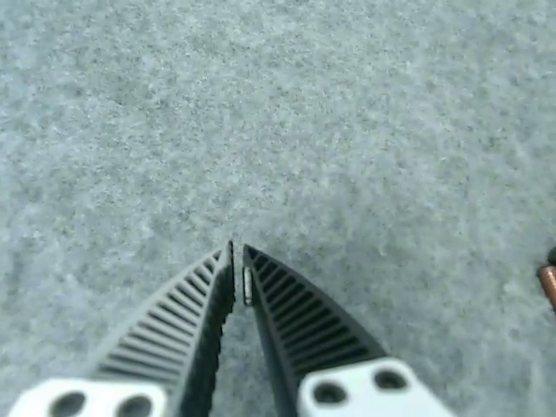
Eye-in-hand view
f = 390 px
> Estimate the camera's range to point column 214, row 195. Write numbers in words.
fifteen centimetres
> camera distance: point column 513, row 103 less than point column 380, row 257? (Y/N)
N
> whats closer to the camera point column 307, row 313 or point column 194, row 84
point column 307, row 313
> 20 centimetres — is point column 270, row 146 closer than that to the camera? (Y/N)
Y
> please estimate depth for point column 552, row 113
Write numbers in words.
twenty centimetres
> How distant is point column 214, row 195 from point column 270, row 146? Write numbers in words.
three centimetres
